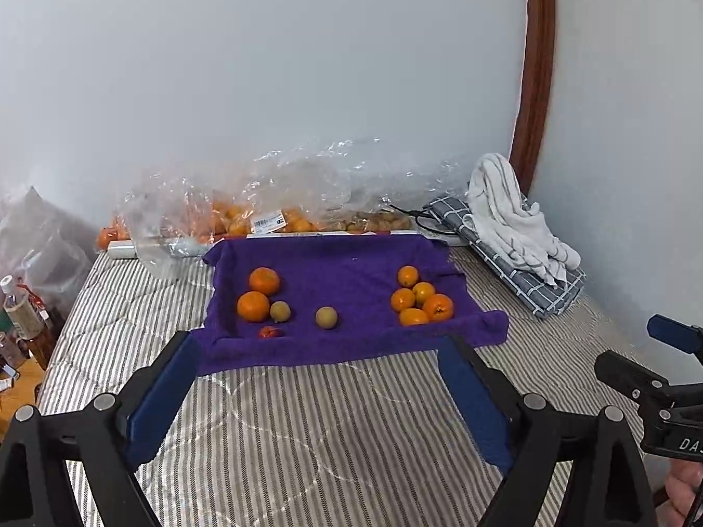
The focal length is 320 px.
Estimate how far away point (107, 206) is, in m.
0.556
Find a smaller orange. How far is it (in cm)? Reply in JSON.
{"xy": [403, 298], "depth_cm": 40.6}
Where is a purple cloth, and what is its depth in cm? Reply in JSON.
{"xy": [349, 274], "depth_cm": 47.8}
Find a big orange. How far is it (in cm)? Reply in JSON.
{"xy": [253, 304], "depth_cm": 37.6}
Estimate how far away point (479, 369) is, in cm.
8.5
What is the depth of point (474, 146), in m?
0.681
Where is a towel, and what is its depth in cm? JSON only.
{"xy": [513, 227], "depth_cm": 48.1}
